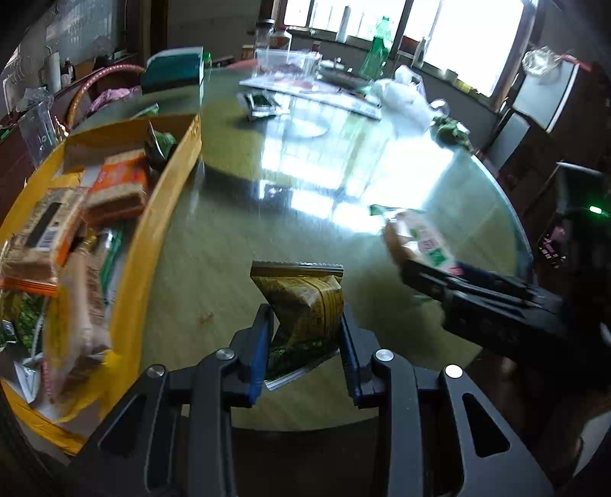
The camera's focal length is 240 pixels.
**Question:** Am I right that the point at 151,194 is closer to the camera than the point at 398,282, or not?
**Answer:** yes

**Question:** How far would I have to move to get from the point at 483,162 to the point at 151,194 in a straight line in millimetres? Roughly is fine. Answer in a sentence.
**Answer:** The point at 151,194 lies at a distance from the point at 483,162 of about 739mm.

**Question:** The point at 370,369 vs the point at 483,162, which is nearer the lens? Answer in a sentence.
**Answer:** Weighing the point at 370,369 against the point at 483,162 for camera distance, the nearer is the point at 370,369.

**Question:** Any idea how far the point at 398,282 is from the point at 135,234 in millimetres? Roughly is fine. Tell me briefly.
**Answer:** Straight-line distance, the point at 398,282 to the point at 135,234: 217mm.

